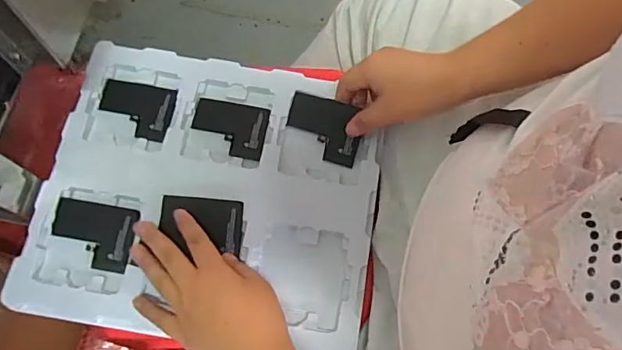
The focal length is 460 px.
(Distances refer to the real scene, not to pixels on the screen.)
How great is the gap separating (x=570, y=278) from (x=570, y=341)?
0.027 metres

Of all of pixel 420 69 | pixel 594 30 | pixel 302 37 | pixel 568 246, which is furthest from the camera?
pixel 302 37

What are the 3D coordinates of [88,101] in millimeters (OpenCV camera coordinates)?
(-229, -75, 479)

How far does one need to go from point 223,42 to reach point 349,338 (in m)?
0.863

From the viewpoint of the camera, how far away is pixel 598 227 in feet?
0.584

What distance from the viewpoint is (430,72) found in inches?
15.37

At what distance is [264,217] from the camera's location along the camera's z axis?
1.468 ft

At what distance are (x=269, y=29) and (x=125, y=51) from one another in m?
0.666

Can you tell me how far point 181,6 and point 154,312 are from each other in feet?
3.071

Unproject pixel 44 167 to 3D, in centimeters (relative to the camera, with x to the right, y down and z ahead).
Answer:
(-53.8, -1.5, 93.9)

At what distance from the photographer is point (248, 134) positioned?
47.6 cm

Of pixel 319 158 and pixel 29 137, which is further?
pixel 29 137

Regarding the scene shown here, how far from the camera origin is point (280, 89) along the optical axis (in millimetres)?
492

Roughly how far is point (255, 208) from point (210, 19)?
81.2 centimetres

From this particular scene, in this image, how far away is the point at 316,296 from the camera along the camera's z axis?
1.414 ft

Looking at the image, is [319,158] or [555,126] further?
[319,158]

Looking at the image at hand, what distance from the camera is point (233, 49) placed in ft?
3.602

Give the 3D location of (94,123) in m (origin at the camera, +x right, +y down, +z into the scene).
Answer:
(-0.223, -0.054, 0.480)

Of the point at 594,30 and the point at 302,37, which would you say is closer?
the point at 594,30

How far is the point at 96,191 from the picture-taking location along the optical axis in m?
0.449

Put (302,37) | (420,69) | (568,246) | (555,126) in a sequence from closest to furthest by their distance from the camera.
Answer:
(568,246)
(555,126)
(420,69)
(302,37)

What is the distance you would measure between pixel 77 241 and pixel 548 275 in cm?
40.0

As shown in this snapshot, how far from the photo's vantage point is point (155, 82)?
1.624 feet
